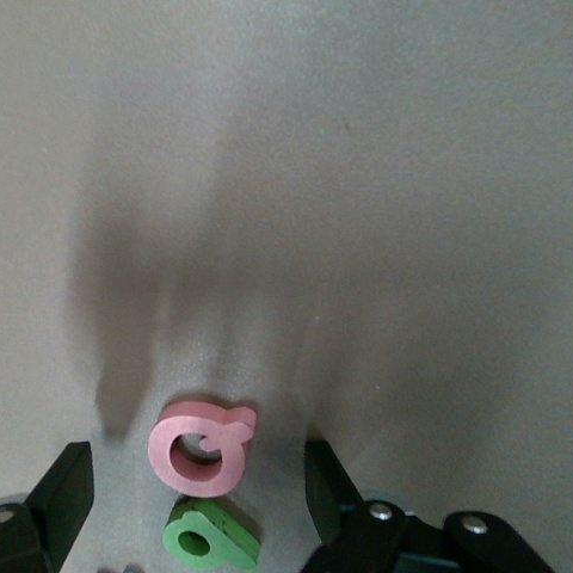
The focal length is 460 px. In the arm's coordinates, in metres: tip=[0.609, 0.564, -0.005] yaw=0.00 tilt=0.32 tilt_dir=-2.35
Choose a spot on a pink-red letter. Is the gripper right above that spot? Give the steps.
Pink-red letter: at (199, 448)
Where the gripper would land: (199, 456)
Error right in the image ~ 0.003 m
Error up in the image ~ 0.009 m
Image right, in the arm's axes = (cos(yaw), sin(yaw)) = (cos(0.00), sin(0.00)) = (1.000, 0.000)
Image up, in the arm's axes = (-sin(yaw), cos(yaw)) = (0.000, 1.000)
Move = error right * image right + error up * image up = 0.003 * (1.000, 0.000) + 0.009 * (0.000, 1.000) = (0.003, 0.009) m
Target = tip + move = (0.609, 0.564) + (0.003, 0.009) = (0.612, 0.573) m
Distance to move = sqrt(0.003**2 + 0.009**2) = 0.009 m
Lined up (within 0.02 m)? 0.009 < 0.02, so yes
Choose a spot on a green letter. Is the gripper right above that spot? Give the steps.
Green letter: at (211, 535)
Where the gripper would land: (199, 456)
Error right in the image ~ 0.008 m
Error up in the image ~ -0.021 m
Image right, in the arm's axes = (cos(yaw), sin(yaw)) = (cos(0.00), sin(0.00)) = (1.000, 0.000)
Image up, in the arm's axes = (-sin(yaw), cos(yaw)) = (0.000, 1.000)
Move = error right * image right + error up * image up = 0.008 * (1.000, 0.000) + (-0.021) * (0.000, 1.000) = (0.008, -0.021) m
Target = tip + move = (0.609, 0.564) + (0.008, -0.021) = (0.617, 0.543) m
Distance to move = sqrt(0.008**2 + (-0.021)**2) = 0.022 m
Lined up (within 0.02 m)? 0.022 >= 0.02, so no
